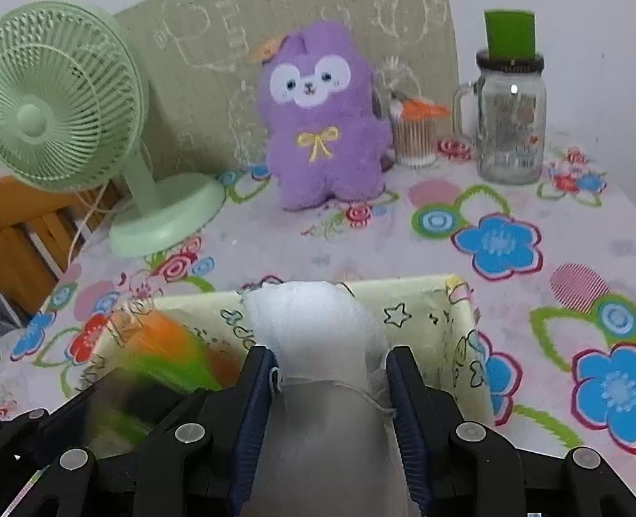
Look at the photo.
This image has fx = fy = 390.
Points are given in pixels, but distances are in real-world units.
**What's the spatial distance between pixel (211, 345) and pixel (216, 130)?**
Best guess: 0.398 m.

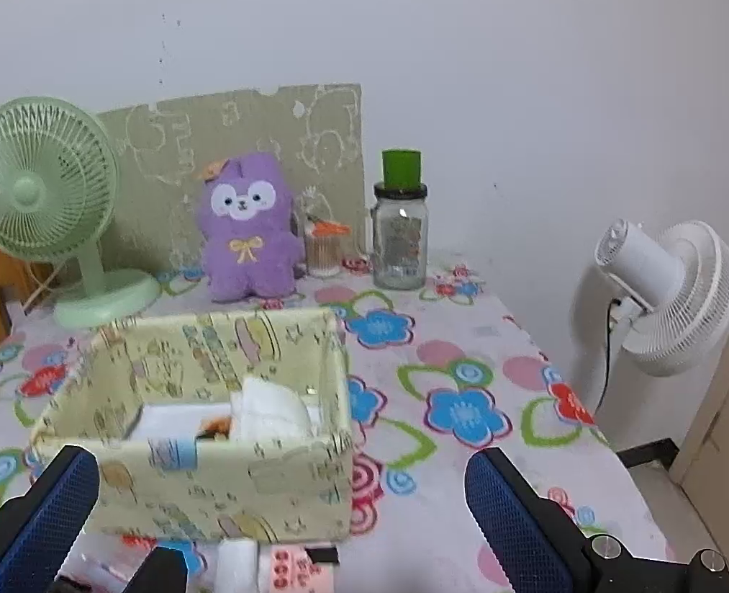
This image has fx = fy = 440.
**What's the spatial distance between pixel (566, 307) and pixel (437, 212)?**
Best guess: 0.353 m.

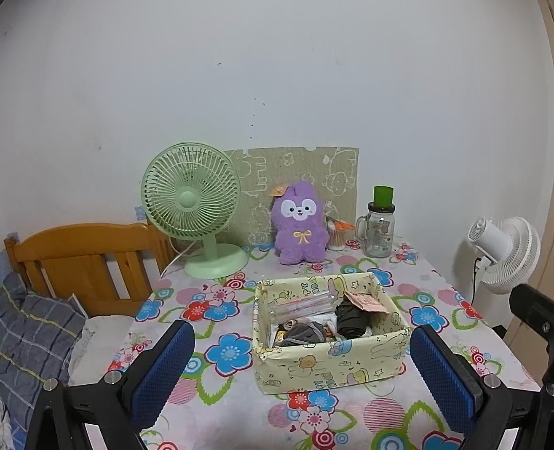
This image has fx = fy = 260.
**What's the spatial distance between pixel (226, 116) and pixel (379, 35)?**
Best guess: 0.514 m.

